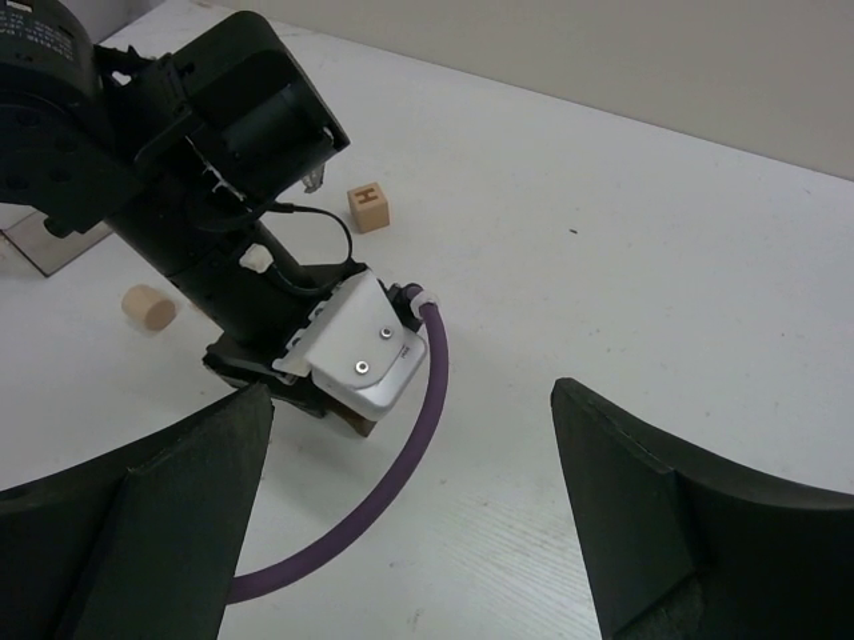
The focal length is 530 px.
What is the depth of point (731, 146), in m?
0.547
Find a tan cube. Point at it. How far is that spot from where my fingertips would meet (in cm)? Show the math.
Where the fingertips would meet: pixel (411, 392), depth ≈ 14.9 cm
Tan cube: pixel (368, 206), depth ≈ 47.4 cm
Ahead = object depth - fingertip depth = 47.4 - 14.9 = 32.5 cm
Right of the fingertips ≈ -4.9 cm
Down from the fingertips ≈ -12.5 cm
Distance = √(ahead² + right² + down²) = √(32.5² + (-4.9)² + (-12.5)²) = 35.2 cm
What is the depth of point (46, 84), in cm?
17.7
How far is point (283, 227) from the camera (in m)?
0.499
